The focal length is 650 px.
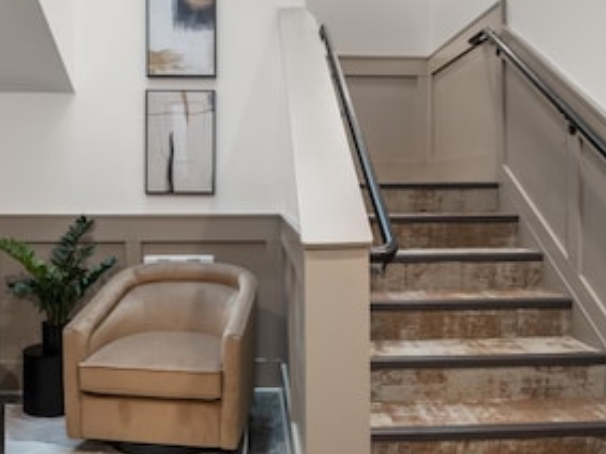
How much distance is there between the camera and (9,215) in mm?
3797

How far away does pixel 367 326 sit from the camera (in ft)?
6.14

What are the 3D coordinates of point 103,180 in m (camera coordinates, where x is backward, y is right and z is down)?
(-3.84, -1.20, -0.28)

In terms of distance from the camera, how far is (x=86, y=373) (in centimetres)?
287

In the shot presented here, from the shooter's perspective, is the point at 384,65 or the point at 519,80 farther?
the point at 384,65

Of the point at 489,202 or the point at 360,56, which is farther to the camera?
the point at 360,56

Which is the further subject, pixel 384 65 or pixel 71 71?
pixel 384 65

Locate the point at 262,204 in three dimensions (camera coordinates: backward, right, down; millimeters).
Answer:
(-3864, -248, -142)

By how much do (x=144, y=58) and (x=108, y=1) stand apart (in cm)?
40

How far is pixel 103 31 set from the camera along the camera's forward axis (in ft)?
12.4

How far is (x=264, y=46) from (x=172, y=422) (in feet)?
7.27

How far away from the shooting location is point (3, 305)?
3826mm

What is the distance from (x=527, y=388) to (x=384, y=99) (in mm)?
2934

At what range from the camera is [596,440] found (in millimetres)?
2379

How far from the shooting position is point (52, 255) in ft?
11.5

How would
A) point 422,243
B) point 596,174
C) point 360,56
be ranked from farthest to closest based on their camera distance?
point 360,56 → point 422,243 → point 596,174

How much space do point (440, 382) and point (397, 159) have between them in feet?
8.89

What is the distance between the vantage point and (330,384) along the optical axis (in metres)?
1.89

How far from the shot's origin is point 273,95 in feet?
12.5

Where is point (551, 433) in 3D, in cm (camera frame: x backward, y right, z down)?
(-235, 88, 73)

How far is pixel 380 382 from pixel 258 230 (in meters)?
1.53

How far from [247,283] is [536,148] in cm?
162

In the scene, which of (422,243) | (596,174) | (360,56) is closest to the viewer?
(596,174)
